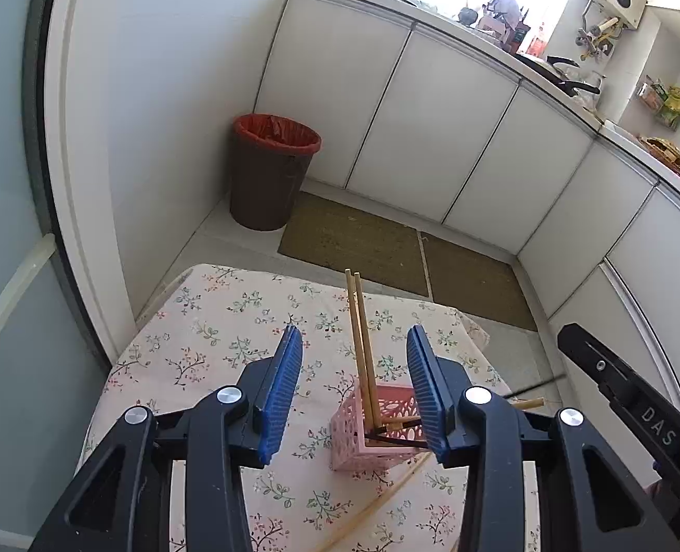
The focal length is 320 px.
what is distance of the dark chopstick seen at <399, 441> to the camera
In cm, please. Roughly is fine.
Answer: 27 cm
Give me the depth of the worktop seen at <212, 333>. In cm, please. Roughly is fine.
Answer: 39 cm
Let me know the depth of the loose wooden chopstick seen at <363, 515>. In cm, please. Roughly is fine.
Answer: 28 cm
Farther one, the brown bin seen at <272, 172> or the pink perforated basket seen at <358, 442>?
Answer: The brown bin
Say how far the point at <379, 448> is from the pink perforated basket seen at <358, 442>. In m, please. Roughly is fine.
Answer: 0.02 m
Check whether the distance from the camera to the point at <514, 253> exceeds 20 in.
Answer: Yes
